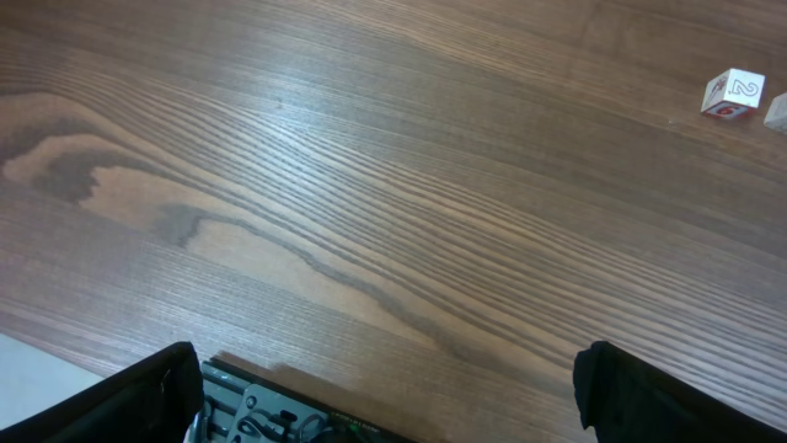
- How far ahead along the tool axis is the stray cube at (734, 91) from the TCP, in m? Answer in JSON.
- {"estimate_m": 0.288}
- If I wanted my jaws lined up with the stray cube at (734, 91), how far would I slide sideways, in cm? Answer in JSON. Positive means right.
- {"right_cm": 29.6}
